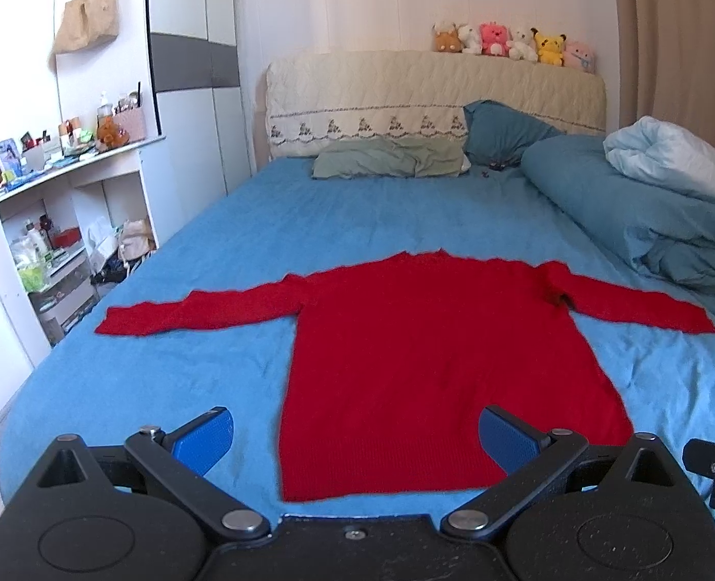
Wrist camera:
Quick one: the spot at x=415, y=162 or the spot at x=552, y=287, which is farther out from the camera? spot at x=415, y=162
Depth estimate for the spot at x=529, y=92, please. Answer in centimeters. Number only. 163.8
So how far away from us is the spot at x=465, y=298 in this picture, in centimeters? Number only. 42.8
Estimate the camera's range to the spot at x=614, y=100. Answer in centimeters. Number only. 150.2
